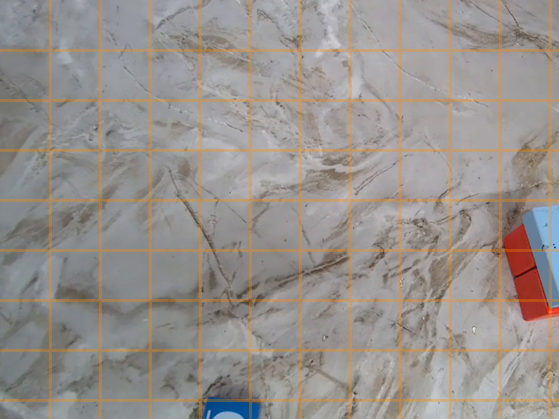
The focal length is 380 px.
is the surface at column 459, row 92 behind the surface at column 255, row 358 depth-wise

yes

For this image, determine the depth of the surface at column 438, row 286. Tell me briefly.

251 mm.

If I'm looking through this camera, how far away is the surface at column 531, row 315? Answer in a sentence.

It's 227 mm away.

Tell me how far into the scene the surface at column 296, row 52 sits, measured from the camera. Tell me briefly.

Looks like 336 mm.

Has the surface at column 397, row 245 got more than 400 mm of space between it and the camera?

no

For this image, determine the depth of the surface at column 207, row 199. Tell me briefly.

288 mm, roughly.

